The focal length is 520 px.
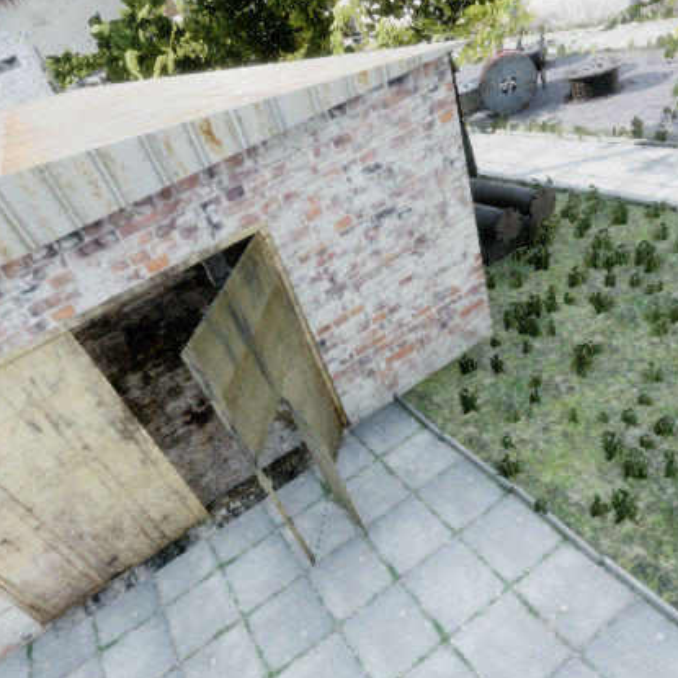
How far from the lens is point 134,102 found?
1182 centimetres

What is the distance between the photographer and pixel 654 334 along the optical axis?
8835mm

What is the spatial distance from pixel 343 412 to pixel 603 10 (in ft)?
94.1

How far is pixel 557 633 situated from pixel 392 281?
18.0 feet

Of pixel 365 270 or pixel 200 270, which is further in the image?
pixel 200 270

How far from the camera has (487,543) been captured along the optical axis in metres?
6.73

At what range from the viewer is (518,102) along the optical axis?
2081 centimetres

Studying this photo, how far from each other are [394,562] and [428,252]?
4.94m

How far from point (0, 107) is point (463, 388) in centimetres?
6775

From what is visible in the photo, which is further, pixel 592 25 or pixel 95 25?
pixel 95 25

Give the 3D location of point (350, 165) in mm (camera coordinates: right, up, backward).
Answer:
(171, 2403, -7615)

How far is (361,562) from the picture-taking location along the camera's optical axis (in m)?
7.07

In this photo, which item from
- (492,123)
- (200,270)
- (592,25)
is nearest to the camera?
(200,270)

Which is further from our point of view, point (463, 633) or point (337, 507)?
point (337, 507)

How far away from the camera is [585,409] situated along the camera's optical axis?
26.5ft

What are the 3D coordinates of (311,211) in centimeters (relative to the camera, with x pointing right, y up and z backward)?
(-38, 176, -757)

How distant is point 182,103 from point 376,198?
3462 millimetres

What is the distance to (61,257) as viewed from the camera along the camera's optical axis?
6235 millimetres

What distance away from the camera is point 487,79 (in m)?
20.6

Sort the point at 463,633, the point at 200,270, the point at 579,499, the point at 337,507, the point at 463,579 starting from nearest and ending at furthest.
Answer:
the point at 463,633
the point at 463,579
the point at 579,499
the point at 337,507
the point at 200,270

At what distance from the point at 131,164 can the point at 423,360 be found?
581 centimetres

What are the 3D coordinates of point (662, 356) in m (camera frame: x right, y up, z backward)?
(5.29, -0.32, -8.46)

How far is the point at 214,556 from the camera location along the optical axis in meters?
7.97
